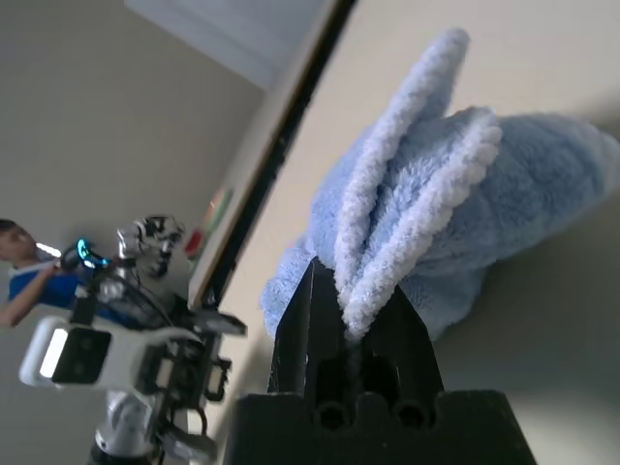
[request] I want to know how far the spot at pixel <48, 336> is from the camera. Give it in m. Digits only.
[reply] 0.285
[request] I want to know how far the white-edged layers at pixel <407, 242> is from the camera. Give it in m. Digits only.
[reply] 0.077
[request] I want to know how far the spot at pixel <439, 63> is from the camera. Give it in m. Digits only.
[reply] 0.087
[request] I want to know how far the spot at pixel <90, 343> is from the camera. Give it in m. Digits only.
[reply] 0.295
